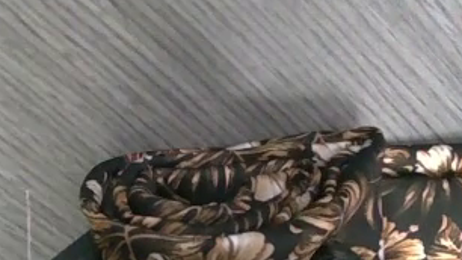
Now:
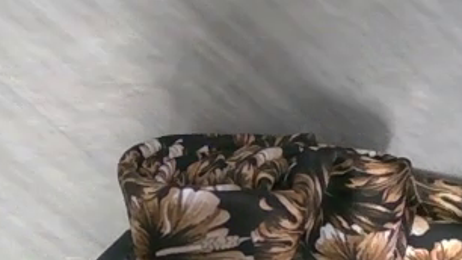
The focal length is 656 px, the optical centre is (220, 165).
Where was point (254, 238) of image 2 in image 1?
moved
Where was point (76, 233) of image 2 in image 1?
out of view
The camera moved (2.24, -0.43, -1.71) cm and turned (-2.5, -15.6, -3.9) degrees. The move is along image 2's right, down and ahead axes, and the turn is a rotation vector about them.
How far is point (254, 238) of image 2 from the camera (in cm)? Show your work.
Match in image 1: it moved, so can't triangulate
Depth ~ 10.7 cm
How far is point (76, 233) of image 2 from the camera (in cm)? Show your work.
Match in image 1: out of view, so can't triangulate
Depth ~ 17.4 cm
